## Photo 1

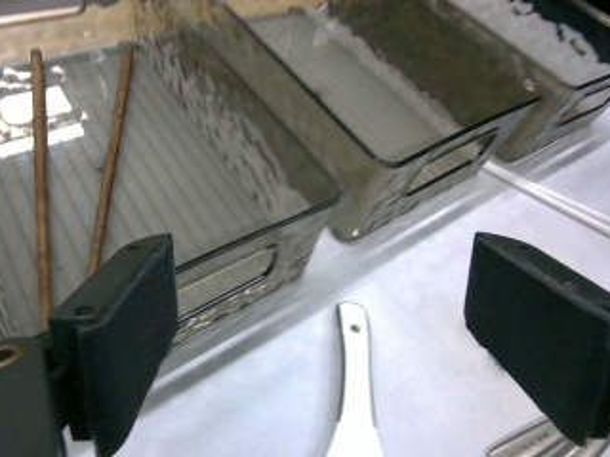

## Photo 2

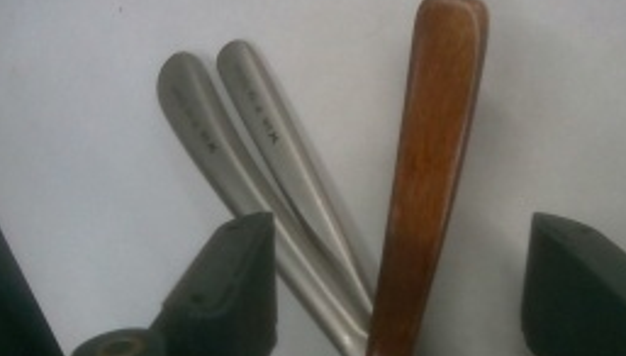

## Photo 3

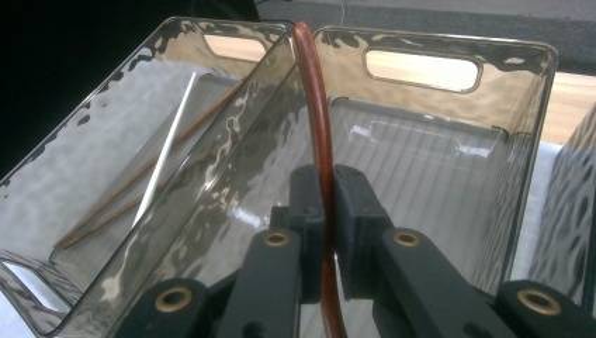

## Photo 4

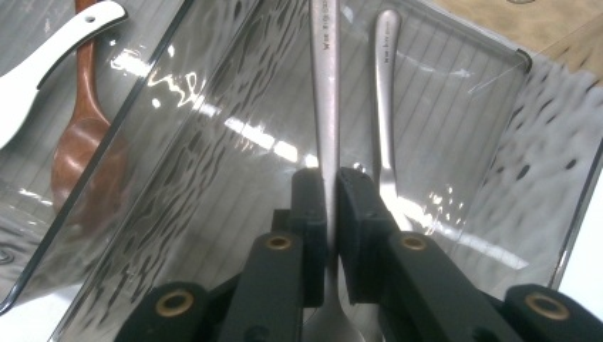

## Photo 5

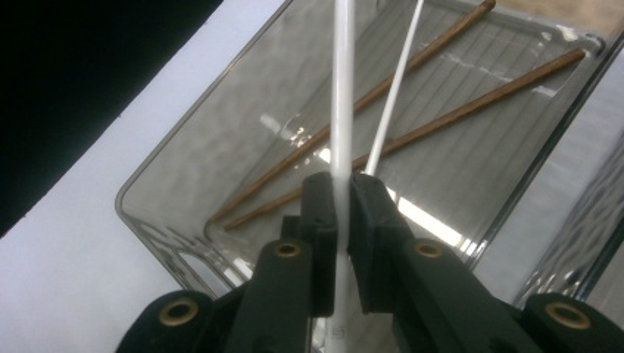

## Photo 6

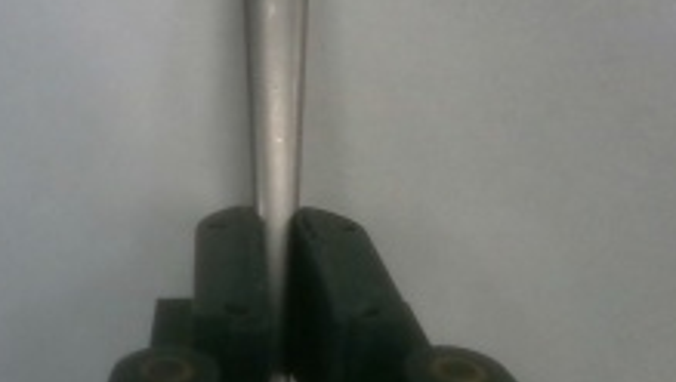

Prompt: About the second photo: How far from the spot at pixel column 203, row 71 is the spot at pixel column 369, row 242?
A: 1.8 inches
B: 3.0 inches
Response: B

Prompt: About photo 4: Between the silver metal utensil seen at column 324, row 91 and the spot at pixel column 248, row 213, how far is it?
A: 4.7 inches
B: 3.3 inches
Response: A

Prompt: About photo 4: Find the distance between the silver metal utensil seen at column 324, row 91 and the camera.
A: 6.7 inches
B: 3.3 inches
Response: B

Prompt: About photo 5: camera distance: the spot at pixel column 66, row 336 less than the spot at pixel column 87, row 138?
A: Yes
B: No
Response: A

